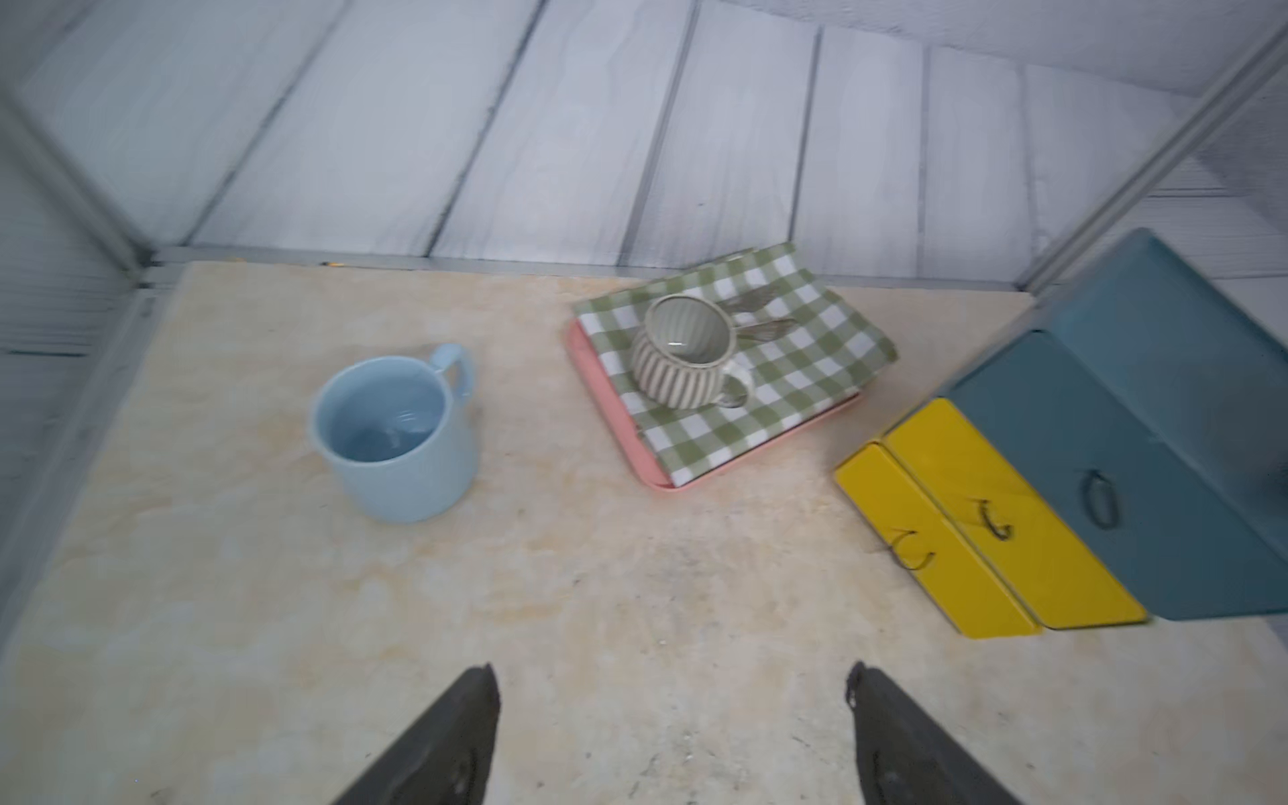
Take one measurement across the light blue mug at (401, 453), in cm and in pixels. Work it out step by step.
Real size ~ 12.5 cm
Opposite edges: (383, 357), (414, 521)
Size in pixels = sqrt((414 - 383)**2 + (521 - 357)**2) = 167 px
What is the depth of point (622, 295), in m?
0.511
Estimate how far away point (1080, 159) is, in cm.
66.2
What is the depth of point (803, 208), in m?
0.618
